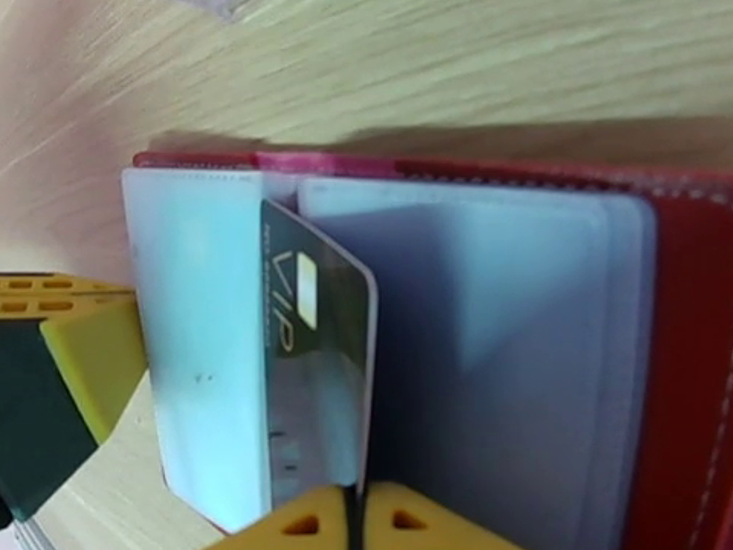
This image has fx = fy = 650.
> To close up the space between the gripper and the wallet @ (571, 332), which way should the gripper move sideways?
right
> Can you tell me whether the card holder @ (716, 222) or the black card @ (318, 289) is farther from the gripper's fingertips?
card holder
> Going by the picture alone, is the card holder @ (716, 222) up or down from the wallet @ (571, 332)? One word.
up
